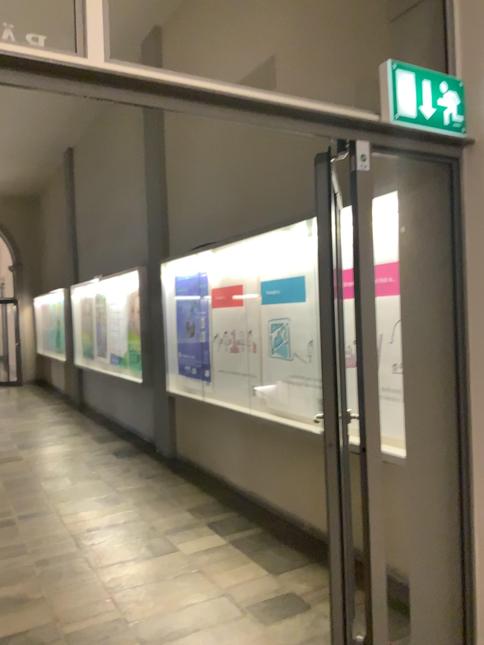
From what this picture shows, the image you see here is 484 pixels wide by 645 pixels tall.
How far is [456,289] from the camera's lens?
78.2 inches

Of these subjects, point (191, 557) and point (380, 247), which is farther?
point (191, 557)

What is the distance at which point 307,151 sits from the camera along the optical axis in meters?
3.80

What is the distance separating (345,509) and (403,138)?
4.14 ft

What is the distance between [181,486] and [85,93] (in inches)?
167

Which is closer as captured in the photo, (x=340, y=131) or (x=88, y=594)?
(x=340, y=131)

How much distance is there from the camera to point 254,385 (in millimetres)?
4406

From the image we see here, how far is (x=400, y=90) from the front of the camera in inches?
68.8

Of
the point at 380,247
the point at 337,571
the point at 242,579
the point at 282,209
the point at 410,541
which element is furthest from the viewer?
the point at 282,209

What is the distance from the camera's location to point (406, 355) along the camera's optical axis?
88.1 inches

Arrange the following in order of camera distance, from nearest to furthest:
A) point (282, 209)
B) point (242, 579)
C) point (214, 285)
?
point (242, 579) → point (282, 209) → point (214, 285)

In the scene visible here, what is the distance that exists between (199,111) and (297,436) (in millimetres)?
2842

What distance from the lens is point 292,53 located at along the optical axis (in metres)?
3.85

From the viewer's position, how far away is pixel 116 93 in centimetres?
132

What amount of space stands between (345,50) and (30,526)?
3.98 meters

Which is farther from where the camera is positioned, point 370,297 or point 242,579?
point 242,579

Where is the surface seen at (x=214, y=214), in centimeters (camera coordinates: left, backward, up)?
(24, -491, 92)

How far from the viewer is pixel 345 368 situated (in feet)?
7.72

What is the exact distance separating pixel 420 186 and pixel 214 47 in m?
3.56

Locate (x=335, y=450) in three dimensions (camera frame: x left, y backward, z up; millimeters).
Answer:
(-327, -1870, -471)

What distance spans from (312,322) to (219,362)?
1.47 meters

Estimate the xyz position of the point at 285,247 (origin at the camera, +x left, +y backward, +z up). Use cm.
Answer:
(-32, -395, 50)

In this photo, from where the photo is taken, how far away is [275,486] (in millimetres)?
4230
